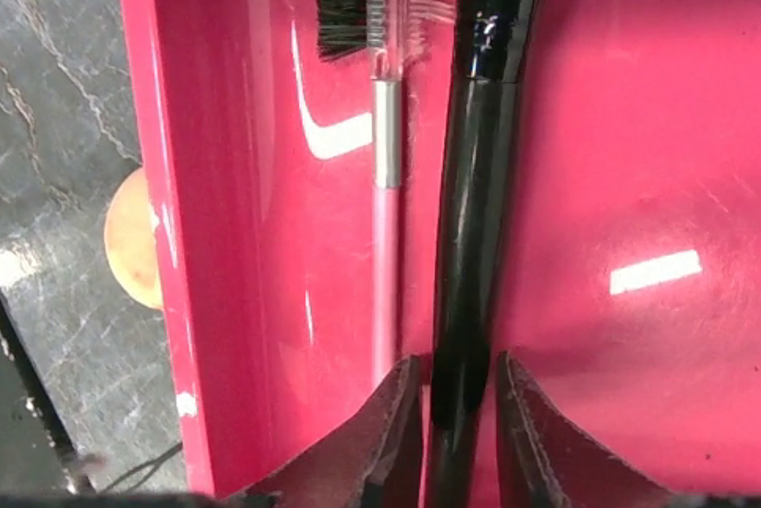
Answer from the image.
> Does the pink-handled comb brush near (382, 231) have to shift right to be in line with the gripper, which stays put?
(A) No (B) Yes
(B) Yes
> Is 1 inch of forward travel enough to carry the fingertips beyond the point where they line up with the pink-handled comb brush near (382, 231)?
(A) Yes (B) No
(A) Yes
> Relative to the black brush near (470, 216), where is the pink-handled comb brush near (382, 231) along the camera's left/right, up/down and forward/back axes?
Left: 0.7 inches, then down: 0.1 inches, then forward: 0.4 inches.
